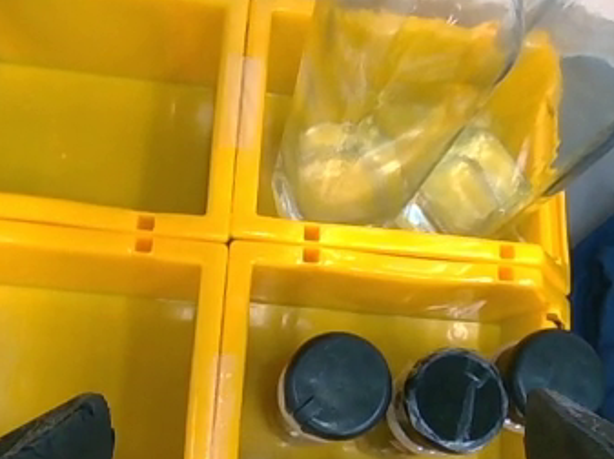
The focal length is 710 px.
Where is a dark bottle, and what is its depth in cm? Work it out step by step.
Location: (558, 361)
Edge pixels: (505, 383), (602, 363)
Apparent size = sqrt((602 - 505)^2 + (383 - 363)^2) = 99 px
Physical size: about 4.0 cm
Distance = focal length * physical size / apparent size = 710 * 4.0 / 99 = 28.7 cm
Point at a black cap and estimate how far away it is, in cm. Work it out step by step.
Location: (334, 383)
Edge pixels: (281, 386), (390, 386)
Apparent size = 390 - 281 = 109 px
Physical size: about 4.1 cm
Distance = focal length * physical size / apparent size = 710 * 4.1 / 109 = 26.7 cm
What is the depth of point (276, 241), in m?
0.304
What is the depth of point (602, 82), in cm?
22.6
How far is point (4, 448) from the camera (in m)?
0.110
